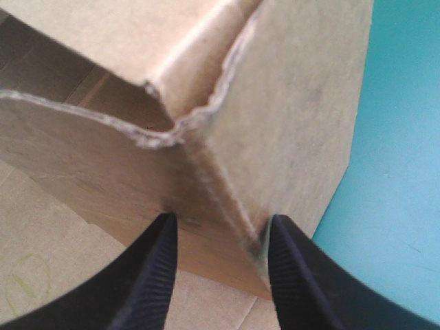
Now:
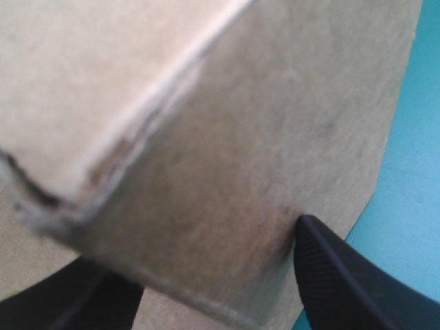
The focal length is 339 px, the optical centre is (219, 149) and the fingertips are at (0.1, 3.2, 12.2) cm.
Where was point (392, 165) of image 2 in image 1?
[362, 139]
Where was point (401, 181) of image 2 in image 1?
[370, 153]
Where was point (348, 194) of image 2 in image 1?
[331, 161]
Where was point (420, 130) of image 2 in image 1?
[381, 109]
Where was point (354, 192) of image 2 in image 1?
[334, 160]
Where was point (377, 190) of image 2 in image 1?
[351, 162]
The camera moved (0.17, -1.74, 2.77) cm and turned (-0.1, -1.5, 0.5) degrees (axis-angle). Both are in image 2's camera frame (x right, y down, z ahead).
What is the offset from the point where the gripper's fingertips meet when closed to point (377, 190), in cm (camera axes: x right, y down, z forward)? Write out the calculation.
Match in image 1: (351, 162)
Lens distortion: small
Without the rotation = (351, 162) rotated by (0.1, 1.5, -0.5) degrees = (361, 160)
Parallax in y = 160 - 190 = -30 px
Pixels from centre = 160 - 149 = 11 px
Depth = (focal length · move down - pixels from centre · move ahead) / parallax = (339 · (-1.74) - 11 · 2.77) / (-30) = (-589.86 - 30.47) / (-30) = -620.33 / (-30) = 20.7 cm
Right of the camera = (x - centre x) · depth / focal length = (377 - 219) · 20.7 / 339 = 9.6 cm
Down from the camera = (y - centre y) · depth / focal length = (190 - 149) · 20.7 / 339 = 2.5 cm
From the fingertips = (right, down, depth) - fingertips = (9.6, 2.5, 20.7) - (0.1, 3.2, 12.2) = (9.5, -0.7, 8.5) cm
If I closed now, would that point be between the fingertips? no
